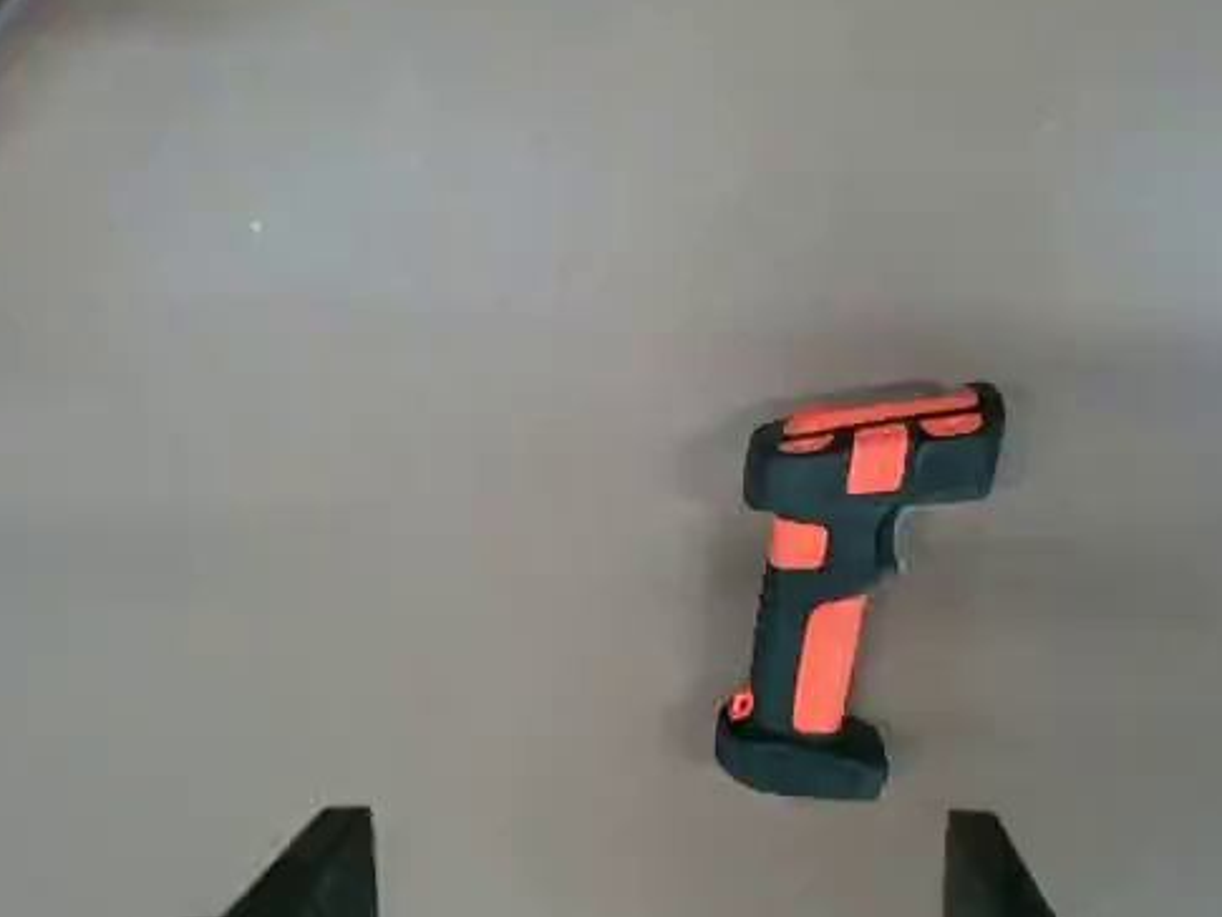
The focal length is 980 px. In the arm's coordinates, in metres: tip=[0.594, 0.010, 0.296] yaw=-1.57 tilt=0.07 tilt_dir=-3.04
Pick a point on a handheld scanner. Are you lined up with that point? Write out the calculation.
Handheld scanner: at (827, 595)
Where the gripper would land: (705, 489)
Offset right in the image ~ 0.052 m
Offset up in the image ~ -0.037 m
Image right, in the arm's axes = (cos(yaw), sin(yaw)) = (cos(-1.57), sin(-1.57)) = (0.001, -1.000)
Image up, in the arm's axes = (-sin(yaw), cos(yaw)) = (1.000, 0.001)
Move = offset right * image right + offset up * image up = 0.052 * (0.001, -1.000) + (-0.037) * (1.000, 0.001) = (-0.037, -0.052) m
New position = tip + move = (0.594, 0.010) + (-0.037, -0.052) = (0.557, -0.042) m
Length of the move = sqrt((-0.037)**2 + (-0.052)**2) = 0.064 m
Lined up (within 0.02 m)? 0.064 >= 0.02, so no
